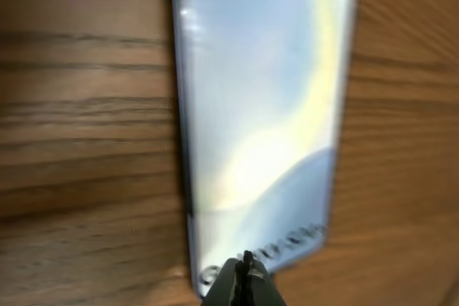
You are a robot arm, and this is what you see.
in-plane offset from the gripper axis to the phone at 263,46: 0.01 metres to the right; 0.06 metres up
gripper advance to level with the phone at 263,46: 0.04 metres
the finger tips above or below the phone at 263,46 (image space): below
